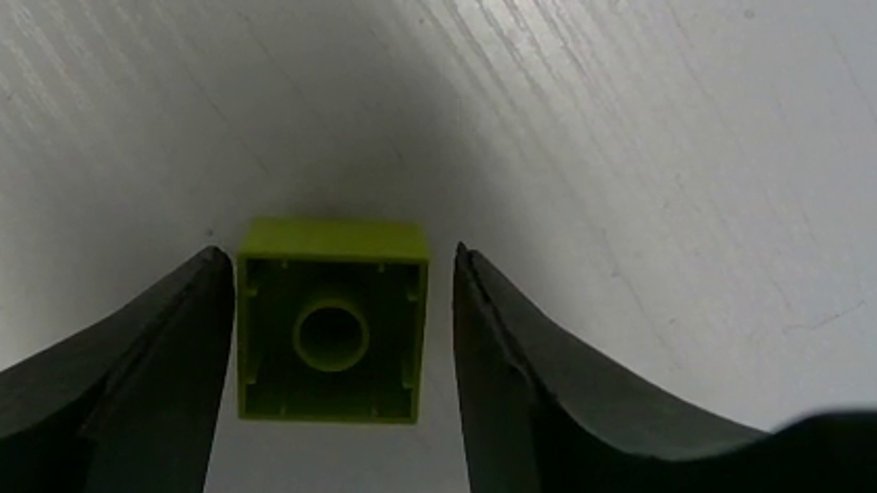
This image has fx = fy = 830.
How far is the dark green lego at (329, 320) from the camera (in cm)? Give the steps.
Actual span: about 3.1 cm
Edge pixels: (238, 318), (422, 323)
Apparent span = sqrt((422 - 238)^2 + (323 - 318)^2) = 184 px
Distance from the camera = focal length * actual span / apparent span = 830 * 3.1 / 184 = 14.0 cm
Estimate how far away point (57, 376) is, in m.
0.088
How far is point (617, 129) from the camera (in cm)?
15.5
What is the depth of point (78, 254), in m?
0.158
